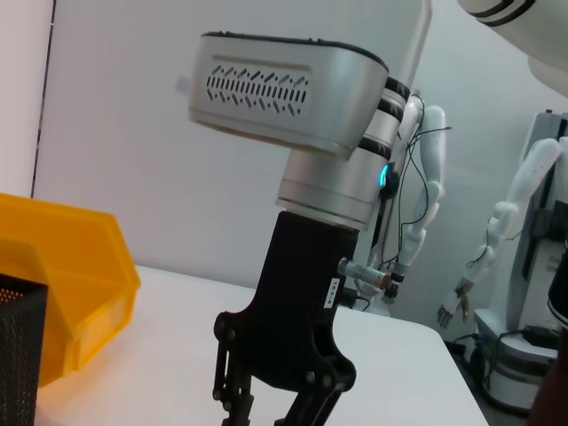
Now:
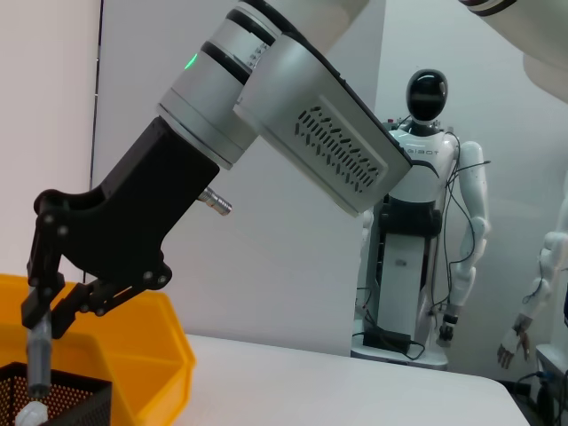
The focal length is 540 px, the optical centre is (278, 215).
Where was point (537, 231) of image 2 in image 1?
[487, 200]
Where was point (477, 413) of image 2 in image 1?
[411, 354]
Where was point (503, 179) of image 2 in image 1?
[462, 147]
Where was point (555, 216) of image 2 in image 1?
[506, 188]
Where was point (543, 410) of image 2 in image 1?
[474, 370]
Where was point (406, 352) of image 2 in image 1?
[351, 306]
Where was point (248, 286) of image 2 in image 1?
[200, 221]
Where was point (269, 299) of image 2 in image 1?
[221, 236]
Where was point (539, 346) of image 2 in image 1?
[477, 310]
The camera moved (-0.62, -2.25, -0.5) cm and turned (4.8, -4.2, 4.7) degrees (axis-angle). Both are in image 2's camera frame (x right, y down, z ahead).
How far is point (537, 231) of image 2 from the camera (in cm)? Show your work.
In image 1: (487, 200)
Lens distortion: small
Without the rotation = (487, 200) rotated by (-4.8, 4.2, -4.7) degrees = (534, 226)
Disparity in y = 226 - 231 = -5 px, too small to triangulate
Depth ≈ 271.2 cm
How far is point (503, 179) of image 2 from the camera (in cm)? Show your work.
In image 1: (462, 147)
Lens distortion: small
Without the rotation = (462, 147) rotated by (-4.8, 4.2, -4.7) degrees = (501, 175)
Disparity in y = 175 - 179 = -4 px, too small to triangulate
Depth ≈ 270.9 cm
